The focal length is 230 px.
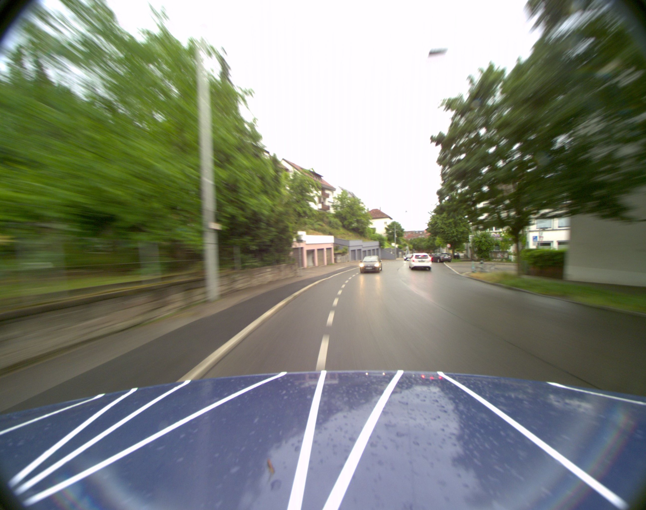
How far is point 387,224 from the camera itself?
77514 millimetres

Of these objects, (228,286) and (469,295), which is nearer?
(228,286)

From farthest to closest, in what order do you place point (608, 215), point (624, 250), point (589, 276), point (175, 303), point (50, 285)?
point (589, 276)
point (624, 250)
point (608, 215)
point (50, 285)
point (175, 303)

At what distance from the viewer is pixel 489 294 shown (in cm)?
936

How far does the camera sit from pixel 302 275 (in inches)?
741

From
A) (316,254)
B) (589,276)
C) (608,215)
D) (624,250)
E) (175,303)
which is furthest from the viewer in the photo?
(316,254)

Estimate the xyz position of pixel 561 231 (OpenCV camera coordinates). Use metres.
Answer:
(29.46, -3.20, 28.19)

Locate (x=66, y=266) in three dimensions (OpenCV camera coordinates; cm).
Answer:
(-813, 29, 715)

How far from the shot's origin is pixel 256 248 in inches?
420

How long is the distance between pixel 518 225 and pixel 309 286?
1095cm

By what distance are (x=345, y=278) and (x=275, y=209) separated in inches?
258

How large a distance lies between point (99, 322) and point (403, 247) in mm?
77084

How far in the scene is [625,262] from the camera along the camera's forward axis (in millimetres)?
9981

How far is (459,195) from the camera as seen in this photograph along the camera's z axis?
50.3 feet

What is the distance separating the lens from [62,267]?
6.97m

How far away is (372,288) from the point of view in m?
10.9

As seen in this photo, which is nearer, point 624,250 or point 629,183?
point 629,183

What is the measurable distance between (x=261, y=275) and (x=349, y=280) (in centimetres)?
579

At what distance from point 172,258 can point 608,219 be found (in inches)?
712

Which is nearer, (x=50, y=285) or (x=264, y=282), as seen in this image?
(x=50, y=285)

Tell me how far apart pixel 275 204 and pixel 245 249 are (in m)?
4.50

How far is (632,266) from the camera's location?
974 centimetres

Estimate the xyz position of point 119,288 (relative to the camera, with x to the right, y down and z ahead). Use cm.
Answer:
(-546, 81, 603)
